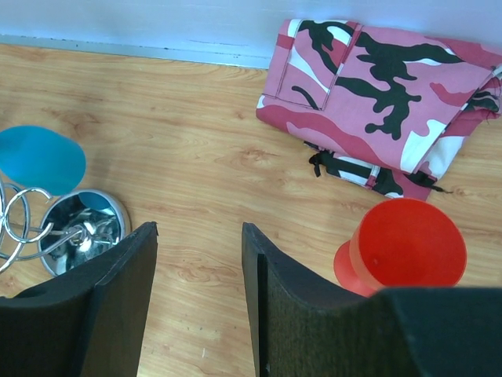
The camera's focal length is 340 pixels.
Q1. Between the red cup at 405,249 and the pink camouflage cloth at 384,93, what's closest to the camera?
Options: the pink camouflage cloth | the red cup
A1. the red cup

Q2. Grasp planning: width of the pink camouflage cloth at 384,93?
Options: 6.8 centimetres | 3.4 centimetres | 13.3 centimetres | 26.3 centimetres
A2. 26.3 centimetres

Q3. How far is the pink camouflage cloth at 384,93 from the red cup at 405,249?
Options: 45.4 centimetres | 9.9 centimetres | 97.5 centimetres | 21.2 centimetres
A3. 21.2 centimetres

